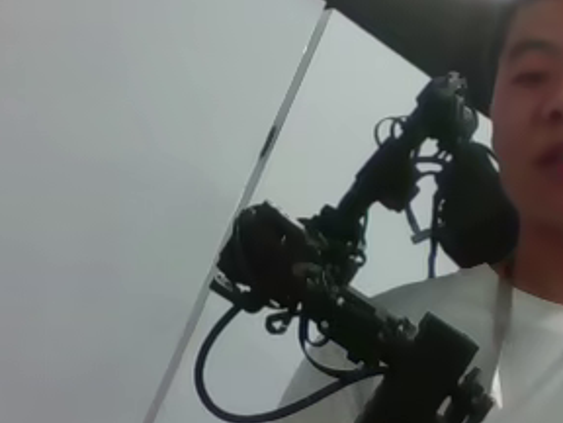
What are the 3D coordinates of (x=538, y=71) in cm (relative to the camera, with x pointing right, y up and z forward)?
(19.2, 10.5, 90.9)

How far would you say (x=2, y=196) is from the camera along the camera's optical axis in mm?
1323

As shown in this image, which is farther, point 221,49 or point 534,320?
point 221,49

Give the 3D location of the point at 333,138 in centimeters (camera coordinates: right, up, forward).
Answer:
(6.3, 9.0, 146.2)

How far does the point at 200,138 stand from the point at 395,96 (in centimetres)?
26.2

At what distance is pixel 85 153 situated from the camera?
1.358 metres

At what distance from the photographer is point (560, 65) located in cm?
89.8

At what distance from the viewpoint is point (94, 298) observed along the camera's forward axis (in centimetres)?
134.1

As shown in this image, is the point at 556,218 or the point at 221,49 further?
the point at 221,49

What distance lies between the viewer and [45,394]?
1.311 meters

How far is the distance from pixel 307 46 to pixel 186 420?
475 mm

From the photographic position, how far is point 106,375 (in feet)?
4.382

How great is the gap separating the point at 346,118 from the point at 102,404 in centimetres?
45.8

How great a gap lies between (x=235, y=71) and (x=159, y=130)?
121 mm

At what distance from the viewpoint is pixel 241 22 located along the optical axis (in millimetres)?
1440

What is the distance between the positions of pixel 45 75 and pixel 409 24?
3326 millimetres

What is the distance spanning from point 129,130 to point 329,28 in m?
0.286

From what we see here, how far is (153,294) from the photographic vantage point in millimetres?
1364

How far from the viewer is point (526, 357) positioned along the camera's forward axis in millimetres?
904

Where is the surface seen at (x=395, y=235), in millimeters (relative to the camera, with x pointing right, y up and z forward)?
(143, -31, 1496)
